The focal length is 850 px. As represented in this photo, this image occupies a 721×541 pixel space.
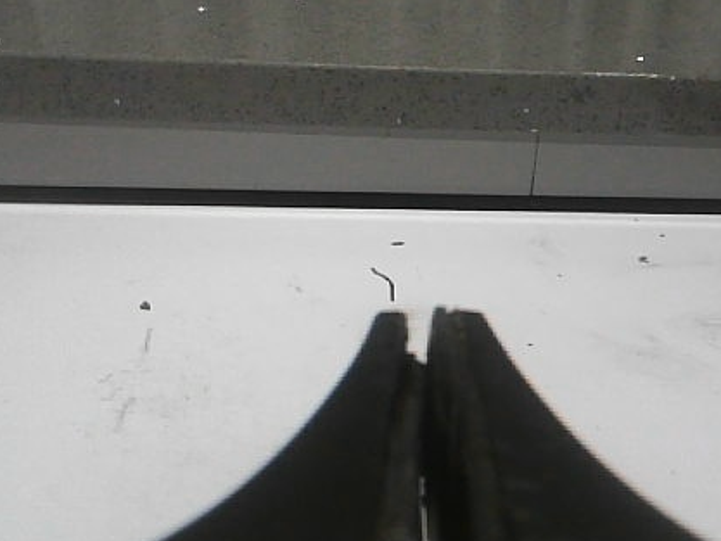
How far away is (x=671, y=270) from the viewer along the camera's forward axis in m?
0.482

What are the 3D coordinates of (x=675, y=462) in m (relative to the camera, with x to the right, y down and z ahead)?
(0.131, 0.080, 0.355)

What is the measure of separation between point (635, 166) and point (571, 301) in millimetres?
127

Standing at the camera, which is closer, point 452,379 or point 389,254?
point 452,379

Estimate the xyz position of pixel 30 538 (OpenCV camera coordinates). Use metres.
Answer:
(-0.116, 0.094, 0.327)

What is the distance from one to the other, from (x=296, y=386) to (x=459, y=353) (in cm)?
29.7

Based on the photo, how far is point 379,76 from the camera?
49.5 centimetres

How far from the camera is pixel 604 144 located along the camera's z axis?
519mm

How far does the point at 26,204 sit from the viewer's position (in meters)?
0.542

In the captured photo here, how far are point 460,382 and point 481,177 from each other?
44.7 centimetres

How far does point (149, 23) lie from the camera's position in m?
0.558

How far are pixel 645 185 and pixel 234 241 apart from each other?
0.864 feet

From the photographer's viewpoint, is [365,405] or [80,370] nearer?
[365,405]

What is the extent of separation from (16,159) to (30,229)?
0.050 metres

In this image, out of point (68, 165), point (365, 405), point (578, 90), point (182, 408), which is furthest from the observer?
point (68, 165)

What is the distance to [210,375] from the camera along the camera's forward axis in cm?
40.4

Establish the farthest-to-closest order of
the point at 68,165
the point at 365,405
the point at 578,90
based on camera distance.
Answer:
1. the point at 68,165
2. the point at 578,90
3. the point at 365,405

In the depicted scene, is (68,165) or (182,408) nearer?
(182,408)

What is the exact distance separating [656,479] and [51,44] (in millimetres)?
410

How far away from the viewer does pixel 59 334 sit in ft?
1.409

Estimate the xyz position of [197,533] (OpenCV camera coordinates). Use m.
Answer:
(-0.012, 0.020, 0.068)

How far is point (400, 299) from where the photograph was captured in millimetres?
456

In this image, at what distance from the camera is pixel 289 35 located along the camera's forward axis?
1.784 ft
